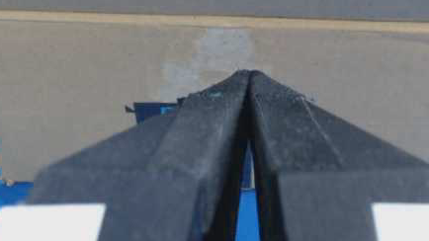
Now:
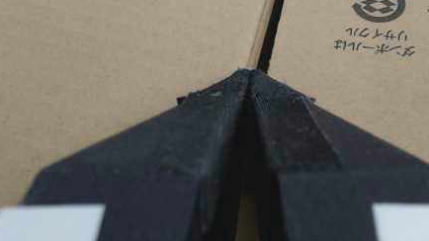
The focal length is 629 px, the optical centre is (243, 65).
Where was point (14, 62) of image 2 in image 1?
out of view
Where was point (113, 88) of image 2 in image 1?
out of view
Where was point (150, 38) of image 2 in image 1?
out of view
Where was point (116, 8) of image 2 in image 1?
out of view
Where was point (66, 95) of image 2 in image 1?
out of view
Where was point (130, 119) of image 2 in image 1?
out of view
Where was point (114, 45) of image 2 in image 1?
out of view
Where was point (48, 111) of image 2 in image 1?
out of view
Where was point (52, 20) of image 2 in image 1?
out of view
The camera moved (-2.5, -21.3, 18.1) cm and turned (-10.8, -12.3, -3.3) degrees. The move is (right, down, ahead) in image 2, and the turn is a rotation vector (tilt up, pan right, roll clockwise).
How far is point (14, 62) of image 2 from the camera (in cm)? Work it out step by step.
Same point in image 1: out of view, so can't triangulate
Depth by eye ≈ 16.0 cm
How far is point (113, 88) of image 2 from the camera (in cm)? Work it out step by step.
Same point in image 1: out of view, so can't triangulate
Depth by eye ≈ 15.9 cm
